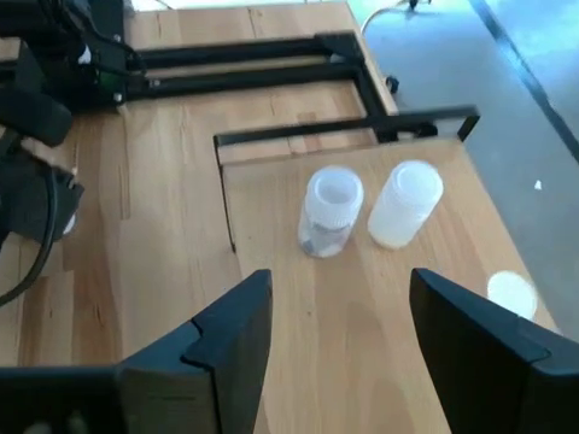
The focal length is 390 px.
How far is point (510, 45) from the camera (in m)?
2.01
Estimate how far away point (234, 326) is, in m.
0.07
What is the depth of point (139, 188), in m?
0.44
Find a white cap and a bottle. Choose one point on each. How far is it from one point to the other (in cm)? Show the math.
White cap: at (335, 191), depth: about 22.2 cm
Bottle: at (411, 193), depth: about 22.8 cm
Difference across the image: about 4.5 cm
Depth difference = 22.8 - 22.2 = 0.6 cm
Distance = sqrt(difference across the image^2 + depth difference^2) = sqrt(4.5^2 + 0.6^2) = 4.5 cm
